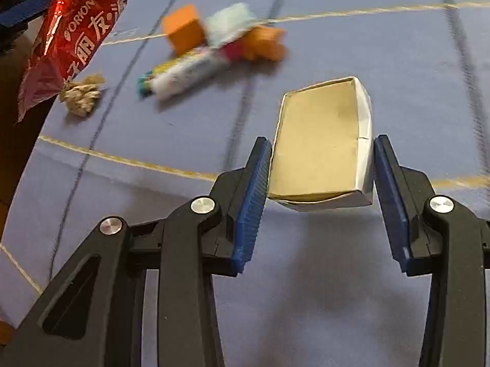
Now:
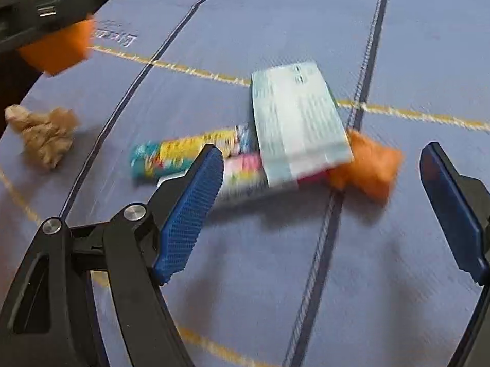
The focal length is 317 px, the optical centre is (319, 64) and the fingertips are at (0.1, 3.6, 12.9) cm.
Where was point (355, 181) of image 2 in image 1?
[257, 49]
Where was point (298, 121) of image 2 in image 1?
[231, 32]
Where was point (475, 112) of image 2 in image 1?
[349, 7]
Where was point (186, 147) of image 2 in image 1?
[171, 64]
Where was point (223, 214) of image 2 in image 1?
[194, 89]
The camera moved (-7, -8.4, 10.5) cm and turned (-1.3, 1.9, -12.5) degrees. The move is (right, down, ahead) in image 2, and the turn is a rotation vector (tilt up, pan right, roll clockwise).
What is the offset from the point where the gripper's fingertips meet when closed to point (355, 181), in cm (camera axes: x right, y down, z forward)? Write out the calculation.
Same point in image 1: (257, 49)
Lens distortion: small
Corrected for the turn = (257, 49) rotated by (1.3, -1.9, 12.5) degrees = (252, 27)
Disparity in y = 27 − 181 = -154 px
Pixels from centre = 27 − 64 = -37 px
Depth = (focal length × move down − pixels from centre × move ahead) / disparity = (317 × (-8.4) − (-37) × 10.5) / (-154) = (-2662.8 − (-388.5)) / (-154) = -2274.3 / (-154) = 14.8 cm
Right of the camera ≈ 1.8 cm
Down from the camera ≈ 5.7 cm
From the fingertips = (right, down, depth) − fingertips = (1.8, 5.7, 14.8) − (0.1, 3.6, 12.9) = (1.7, 2.1, 1.9) cm
Is that point where the fingertips would close? no
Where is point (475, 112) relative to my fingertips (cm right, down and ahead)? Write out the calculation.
Same point in image 1: (349, 7)
Lens distortion: too large to triangulate
Estimated depth ≈ 18.3 cm
Right of the camera ≈ 10.0 cm
Down from the camera ≈ 3.1 cm
From the fingertips = (right, down, depth) − fingertips = (10.0, 3.1, 18.3) − (0.1, 3.6, 12.9) = (9.9, -0.5, 5.4) cm
Is that point where the fingertips would close? no
